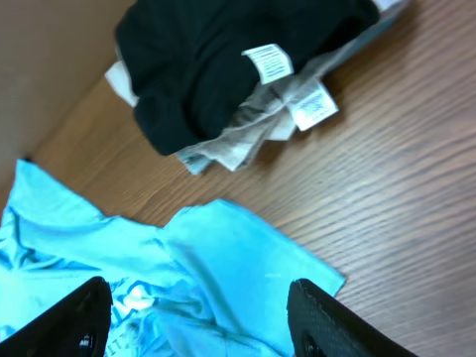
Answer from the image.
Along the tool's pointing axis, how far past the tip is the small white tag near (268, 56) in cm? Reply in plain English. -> For the fingertips to be even with the small white tag near (268, 56), the arm must advance 19.2 centimeters.
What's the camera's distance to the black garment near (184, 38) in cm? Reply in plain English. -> The z-distance from the camera to the black garment near (184, 38) is 32.9 centimeters.
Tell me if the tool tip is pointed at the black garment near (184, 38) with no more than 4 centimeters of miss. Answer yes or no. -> no
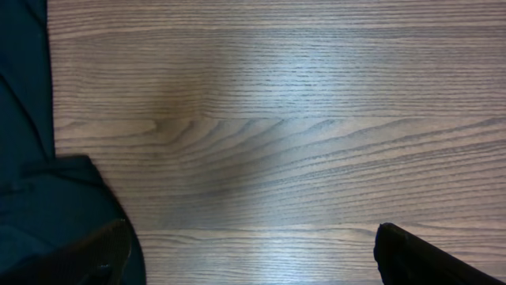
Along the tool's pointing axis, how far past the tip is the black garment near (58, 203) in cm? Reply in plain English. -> For the fingertips to be even with the black garment near (58, 203), the arm must advance 13.9 centimeters.
